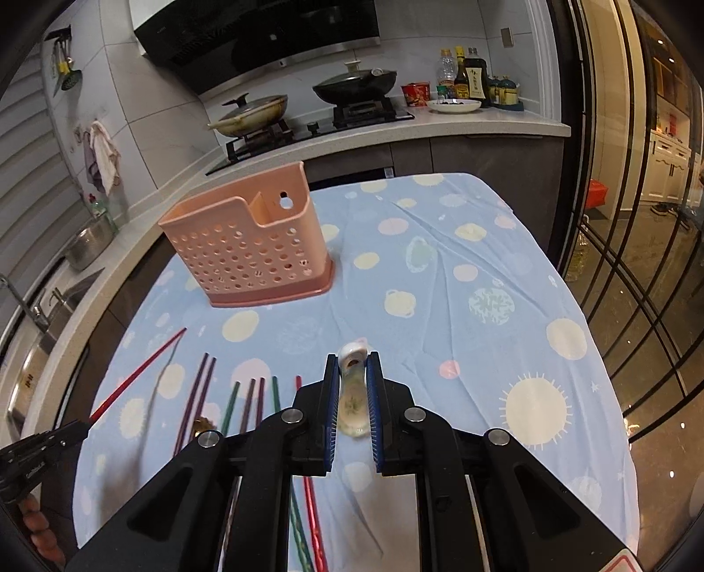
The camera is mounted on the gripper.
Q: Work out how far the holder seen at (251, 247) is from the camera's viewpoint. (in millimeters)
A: 279 mm
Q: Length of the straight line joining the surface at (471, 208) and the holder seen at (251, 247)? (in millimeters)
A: 336 mm
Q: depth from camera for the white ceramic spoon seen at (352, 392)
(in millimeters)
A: 115 mm
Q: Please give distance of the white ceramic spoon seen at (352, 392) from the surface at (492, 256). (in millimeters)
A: 279 mm
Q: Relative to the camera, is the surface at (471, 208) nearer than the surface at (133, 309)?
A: yes
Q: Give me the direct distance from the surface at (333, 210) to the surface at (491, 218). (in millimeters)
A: 270 mm
